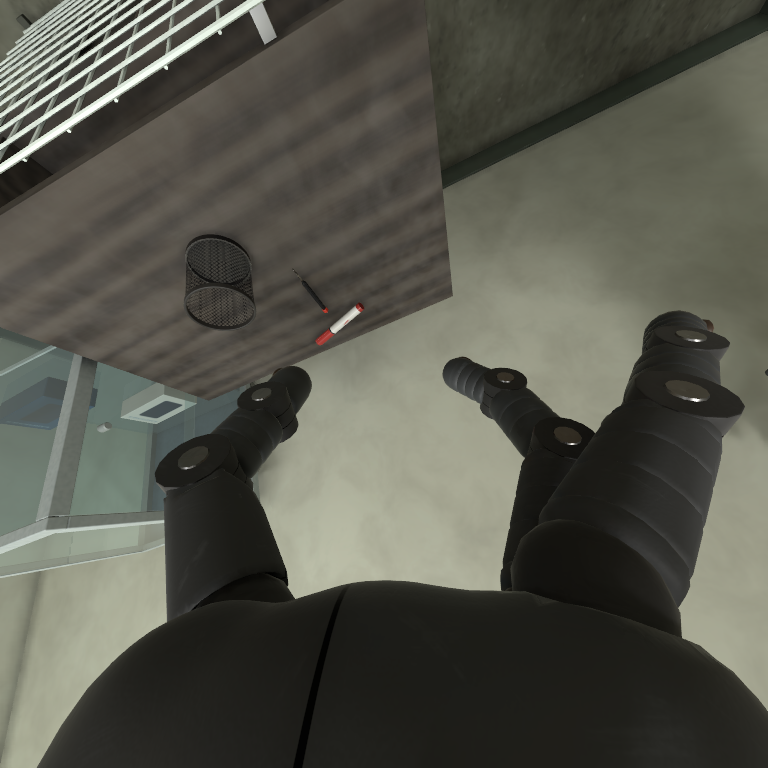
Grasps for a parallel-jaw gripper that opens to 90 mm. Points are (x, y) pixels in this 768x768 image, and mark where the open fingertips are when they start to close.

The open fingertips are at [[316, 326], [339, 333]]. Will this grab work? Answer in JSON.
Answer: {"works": true}

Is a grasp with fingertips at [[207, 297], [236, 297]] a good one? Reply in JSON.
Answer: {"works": false, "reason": "misses"}

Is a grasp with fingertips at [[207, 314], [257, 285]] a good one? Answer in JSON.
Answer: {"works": true}

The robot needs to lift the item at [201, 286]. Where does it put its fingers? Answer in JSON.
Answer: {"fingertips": [[180, 289], [257, 297]]}

